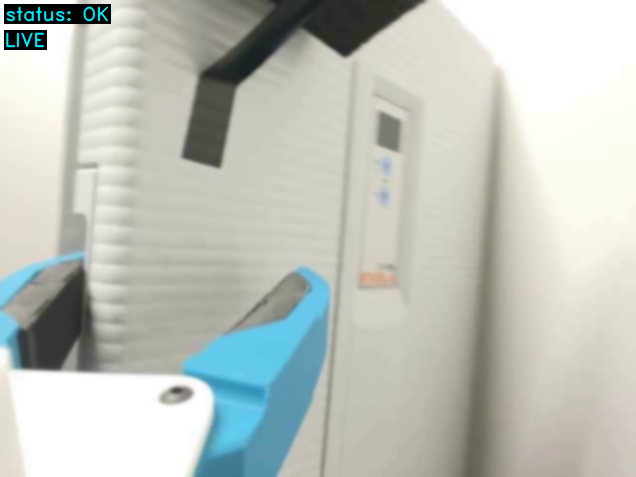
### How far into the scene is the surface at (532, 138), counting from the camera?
Around 0.31 metres.

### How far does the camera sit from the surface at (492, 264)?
Around 0.32 metres.

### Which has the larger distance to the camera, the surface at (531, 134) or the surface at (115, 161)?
The surface at (531, 134).

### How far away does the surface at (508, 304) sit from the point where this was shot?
Around 0.32 metres.

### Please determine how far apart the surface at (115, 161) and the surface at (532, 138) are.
Around 0.28 metres.

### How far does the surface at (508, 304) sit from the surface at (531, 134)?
Around 0.12 metres.

